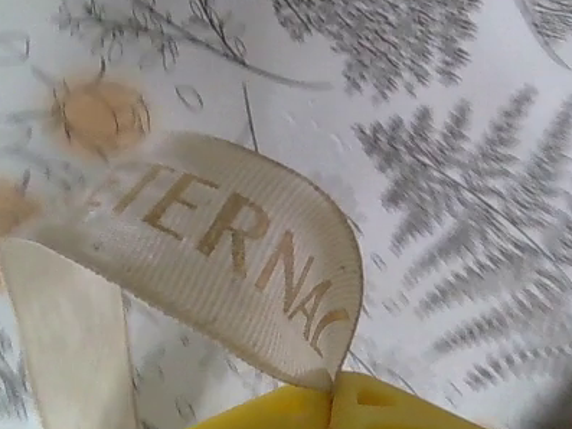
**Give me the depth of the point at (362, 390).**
84 millimetres.

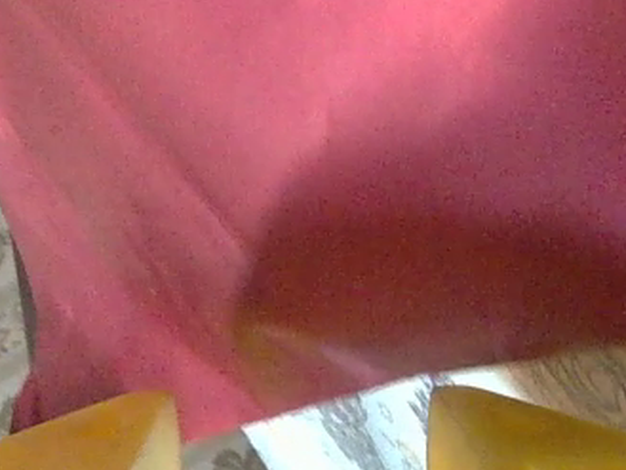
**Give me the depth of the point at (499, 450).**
77 millimetres.

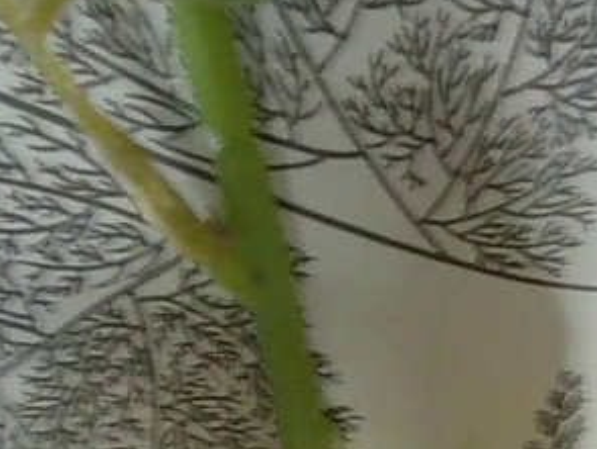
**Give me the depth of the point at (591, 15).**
70 millimetres.

